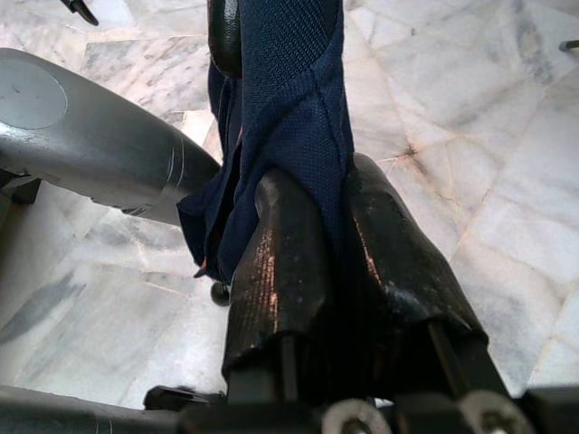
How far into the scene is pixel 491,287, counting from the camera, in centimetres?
81.4
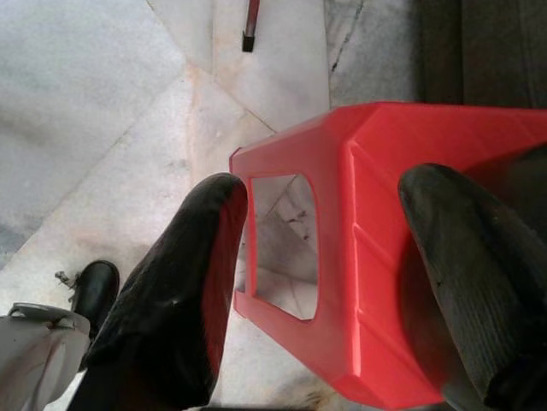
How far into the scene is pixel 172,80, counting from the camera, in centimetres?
65.9
